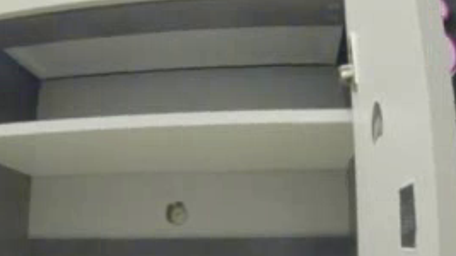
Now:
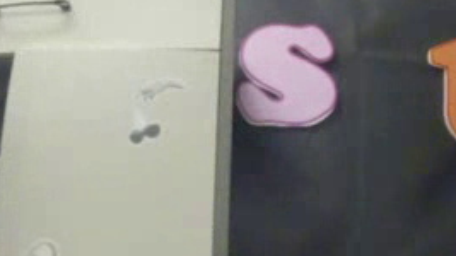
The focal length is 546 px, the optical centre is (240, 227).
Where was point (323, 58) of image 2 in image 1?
[440, 18]
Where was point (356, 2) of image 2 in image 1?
out of view
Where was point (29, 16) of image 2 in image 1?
out of view
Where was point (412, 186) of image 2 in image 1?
out of view
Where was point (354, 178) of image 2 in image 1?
out of view
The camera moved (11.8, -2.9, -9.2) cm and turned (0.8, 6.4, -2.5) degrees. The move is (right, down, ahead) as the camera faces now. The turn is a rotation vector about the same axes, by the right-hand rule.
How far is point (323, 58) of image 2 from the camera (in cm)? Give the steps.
Same point in image 1: (440, 18)
Lens distortion: too large to triangulate
Depth by eye ≈ 101.4 cm
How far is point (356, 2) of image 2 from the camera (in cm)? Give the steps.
Same point in image 1: out of view, so can't triangulate
Depth by eye ≈ 105.1 cm
